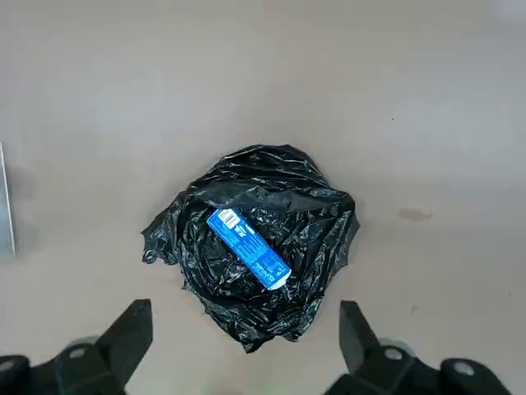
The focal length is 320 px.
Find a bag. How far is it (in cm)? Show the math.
Location: (304, 221)
Edge pixels: (203, 305), (320, 172)
Span in pixels = √((320 - 203)² + (305 - 172)²) = 177 px
Real span ≈ 33.4 cm
Distance from the camera = focal length × real span / span in pixels = 320 × 33.4 / 177 = 60.4 cm
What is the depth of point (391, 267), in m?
0.662
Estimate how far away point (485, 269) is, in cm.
66.5
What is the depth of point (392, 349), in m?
0.098
